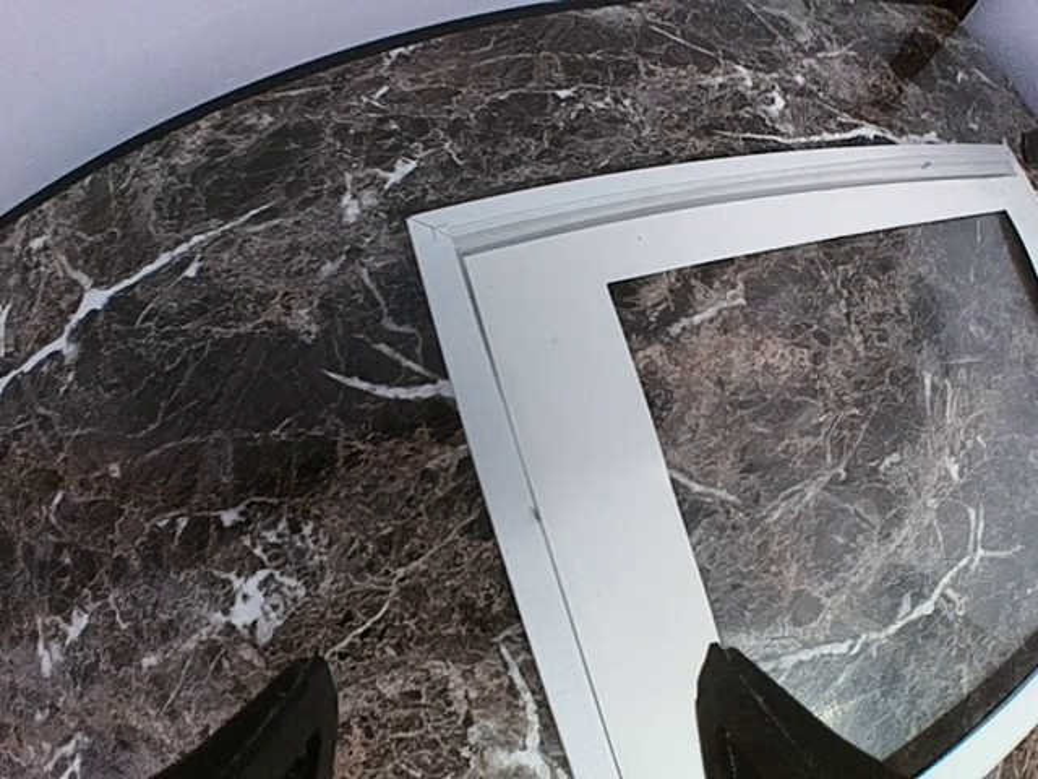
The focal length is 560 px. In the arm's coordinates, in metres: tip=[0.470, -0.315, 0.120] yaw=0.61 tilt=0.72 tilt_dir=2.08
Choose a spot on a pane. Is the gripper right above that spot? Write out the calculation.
Pane: pixel (840, 388)
Going straight down, the gripper lands at: (494, 625)
Gap right in the image ≈ 0.158 m
Gap up in the image ≈ 0.088 m
Image right, in the arm's axes = (cos(yaw), sin(yaw)) = (cos(0.61), sin(0.61)) = (0.820, 0.573)
Image up, in the arm's axes = (-sin(yaw), cos(yaw)) = (-0.573, 0.820)
Move = gap right × image right + gap up × image up = 0.158 × (0.820, 0.573) + 0.088 × (-0.573, 0.820) = (0.079, 0.163) m
Target = tip + move = (0.470, -0.315) + (0.079, 0.163) = (0.549, -0.152) m
Length of the move = √(0.079² + 0.163²) = 0.181 m
Lined up (within 0.02 m)? 0.181 ≥ 0.02, so no
